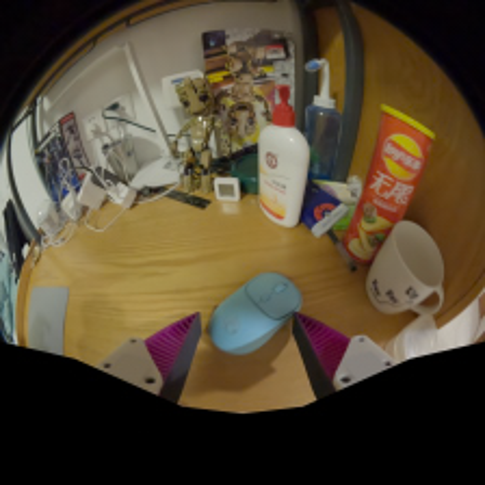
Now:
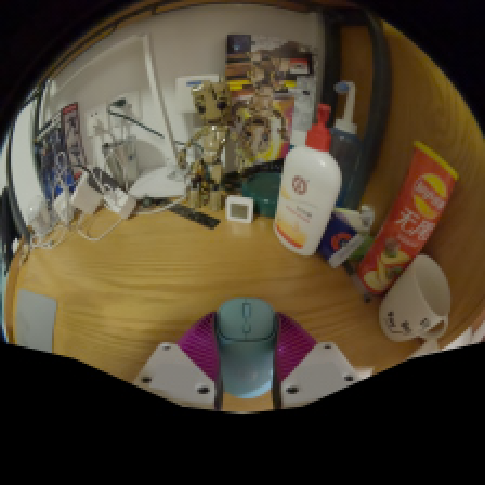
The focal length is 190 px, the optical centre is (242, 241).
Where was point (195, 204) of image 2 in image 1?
[189, 189]
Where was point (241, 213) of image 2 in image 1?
[228, 192]
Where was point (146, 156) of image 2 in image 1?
[143, 151]
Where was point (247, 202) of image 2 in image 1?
[232, 181]
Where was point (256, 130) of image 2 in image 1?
[241, 116]
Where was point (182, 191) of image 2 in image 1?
[177, 178]
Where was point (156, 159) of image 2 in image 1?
[153, 152]
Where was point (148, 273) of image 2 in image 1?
[147, 252]
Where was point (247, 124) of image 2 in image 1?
[232, 111]
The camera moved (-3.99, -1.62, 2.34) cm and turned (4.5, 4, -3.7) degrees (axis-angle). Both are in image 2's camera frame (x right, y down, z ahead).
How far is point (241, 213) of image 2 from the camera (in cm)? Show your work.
Same point in image 1: (228, 192)
Lens distortion: small
Without the rotation = (228, 192) rotated by (-4.5, -4, 3.7) degrees = (218, 206)
Shift in x = 218 - 241 = -23 px
Pixels from centre = 218 - 242 = -24 px
Depth = (focal length * move right - pixels from centre * move ahead) / shift = (190 * (-3.99) - (-24) * 2.34) / (-23) = (-758.1 - (-56.16)) / (-23) = -701.94 / (-23) = 30.5 cm
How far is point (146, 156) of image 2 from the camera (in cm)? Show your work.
Same point in image 1: (143, 151)
Lens distortion: too large to triangulate
Depth by eye ~ 40.7 cm
